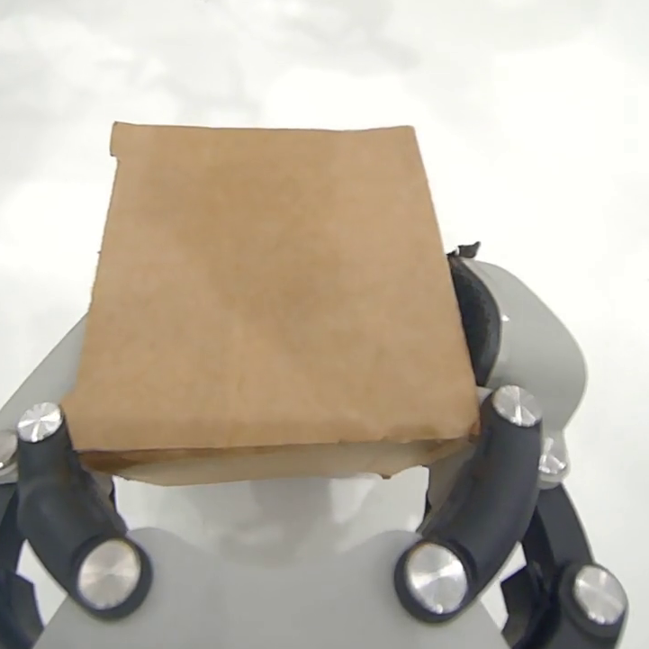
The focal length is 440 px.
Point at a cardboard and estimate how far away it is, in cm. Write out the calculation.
Pixel: (273, 321)
Opposite edges: (92, 303), (457, 307)
Apparent size = √((457 − 92)² + (307 − 303)²) = 365 px
Physical size ≈ 7.6 cm
Depth = focal length × physical size / apparent size = 440 × 7.6 / 365 = 9.2 cm
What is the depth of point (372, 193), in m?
0.104
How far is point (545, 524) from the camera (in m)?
0.073
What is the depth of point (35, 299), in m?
0.197
